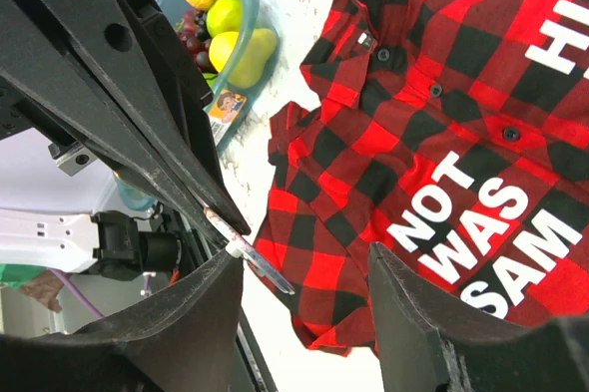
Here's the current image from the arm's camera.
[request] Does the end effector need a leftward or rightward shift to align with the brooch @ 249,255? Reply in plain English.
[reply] Horizontally, the brooch @ 249,255 is offset from the gripper to the left.
